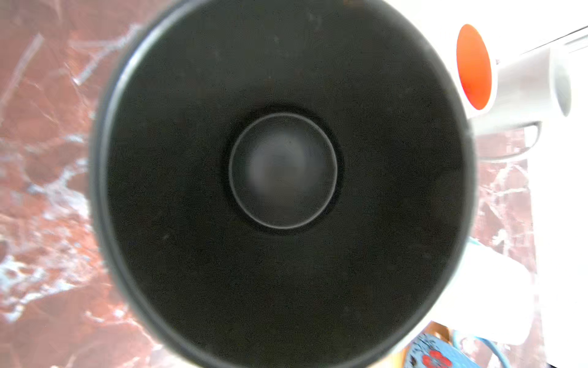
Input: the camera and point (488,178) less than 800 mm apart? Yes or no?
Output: Yes
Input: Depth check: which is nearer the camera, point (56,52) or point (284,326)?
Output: point (284,326)
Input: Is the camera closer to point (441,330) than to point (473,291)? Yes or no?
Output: No
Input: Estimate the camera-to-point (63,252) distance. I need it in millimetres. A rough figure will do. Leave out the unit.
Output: 127
